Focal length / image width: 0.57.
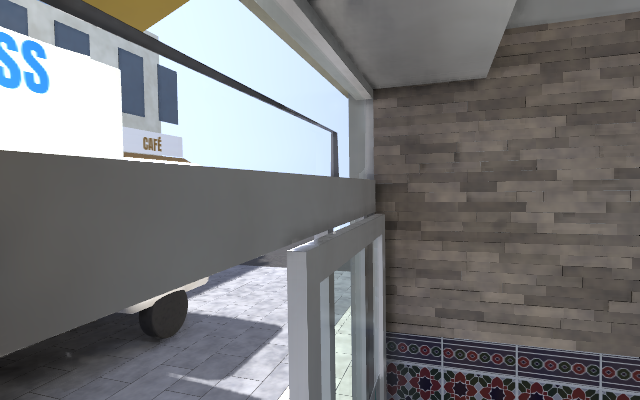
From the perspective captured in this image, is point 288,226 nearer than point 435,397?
Yes

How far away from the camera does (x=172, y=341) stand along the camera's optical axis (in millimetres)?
5088

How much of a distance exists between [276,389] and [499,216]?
10.981ft

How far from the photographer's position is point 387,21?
2.773 feet

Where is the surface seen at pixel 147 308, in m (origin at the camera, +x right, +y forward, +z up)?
(-2.283, 4.905, -1.436)

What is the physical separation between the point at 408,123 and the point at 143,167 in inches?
47.42

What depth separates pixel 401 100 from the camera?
1.398 m

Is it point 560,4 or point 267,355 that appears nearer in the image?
point 560,4

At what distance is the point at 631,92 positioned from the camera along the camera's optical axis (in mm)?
1171

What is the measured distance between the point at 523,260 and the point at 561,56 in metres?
0.696

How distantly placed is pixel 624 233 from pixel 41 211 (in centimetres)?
150.6

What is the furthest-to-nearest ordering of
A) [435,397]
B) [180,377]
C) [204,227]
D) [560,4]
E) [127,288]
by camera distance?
[180,377], [435,397], [560,4], [204,227], [127,288]

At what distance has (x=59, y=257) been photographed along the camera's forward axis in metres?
0.256

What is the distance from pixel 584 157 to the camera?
122.0cm

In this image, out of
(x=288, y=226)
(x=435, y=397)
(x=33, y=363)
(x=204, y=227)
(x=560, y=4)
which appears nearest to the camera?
(x=204, y=227)

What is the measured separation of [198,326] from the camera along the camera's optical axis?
562.9 centimetres

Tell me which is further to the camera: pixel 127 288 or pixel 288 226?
pixel 288 226

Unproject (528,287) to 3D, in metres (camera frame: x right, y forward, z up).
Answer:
(0.723, 1.286, -0.304)

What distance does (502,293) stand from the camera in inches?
51.86

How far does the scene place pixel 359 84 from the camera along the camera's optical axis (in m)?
1.235

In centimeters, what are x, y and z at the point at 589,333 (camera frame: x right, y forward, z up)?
(89.8, 123.4, -44.5)

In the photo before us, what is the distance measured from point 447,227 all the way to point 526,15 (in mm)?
774

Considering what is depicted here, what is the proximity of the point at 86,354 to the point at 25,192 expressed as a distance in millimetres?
5642
